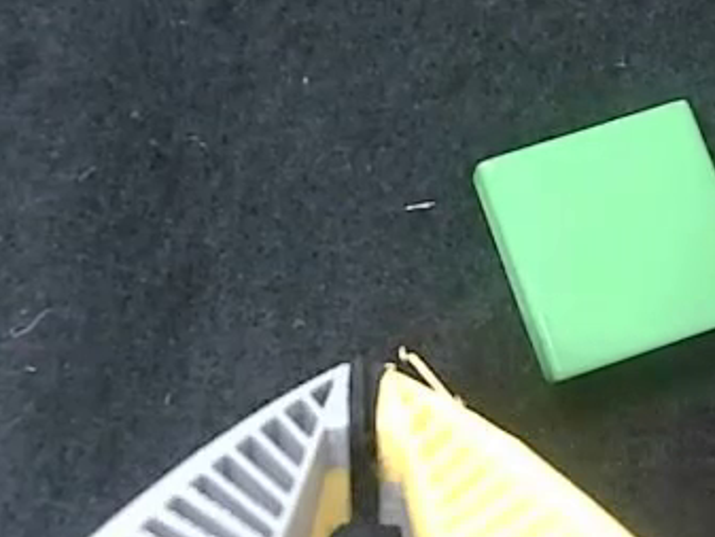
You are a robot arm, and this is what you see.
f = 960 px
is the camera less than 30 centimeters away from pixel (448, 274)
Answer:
Yes.
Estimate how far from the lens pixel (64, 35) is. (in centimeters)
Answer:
15.7
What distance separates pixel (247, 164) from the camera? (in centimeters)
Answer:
15.3
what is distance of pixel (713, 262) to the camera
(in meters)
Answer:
0.142
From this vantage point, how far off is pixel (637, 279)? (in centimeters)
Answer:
14.2
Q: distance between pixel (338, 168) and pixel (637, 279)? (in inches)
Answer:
1.9
